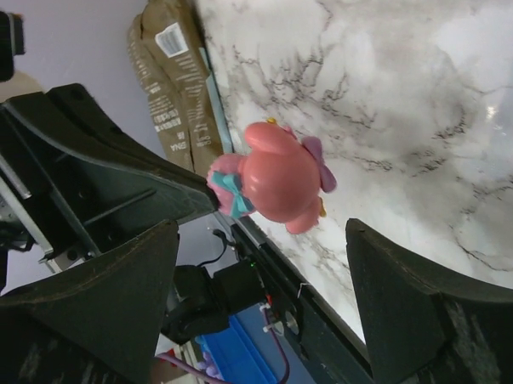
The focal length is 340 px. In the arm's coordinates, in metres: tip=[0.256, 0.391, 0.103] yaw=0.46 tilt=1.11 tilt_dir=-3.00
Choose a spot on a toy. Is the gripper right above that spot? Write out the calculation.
Toy: at (272, 180)
Where the gripper would land: (296, 213)
Error right in the picture ≈ -0.009 m
Error up in the picture ≈ 0.016 m
Picture right, in the arm's axes = (cos(yaw), sin(yaw)) = (cos(0.46), sin(0.46)) = (0.896, 0.444)
Picture up, in the arm's axes = (-sin(yaw), cos(yaw)) = (-0.444, 0.896)
Move = error right · picture right + error up · picture up = -0.009 · (0.896, 0.444) + 0.016 · (-0.444, 0.896) = (-0.015, 0.010) m
Goal = tip + move = (0.256, 0.391) + (-0.015, 0.010) = (0.241, 0.401) m
Distance to move = √((-0.015)² + 0.010²) = 0.018 m
Lined up (within 0.02 m)? 0.018 < 0.02, so yes
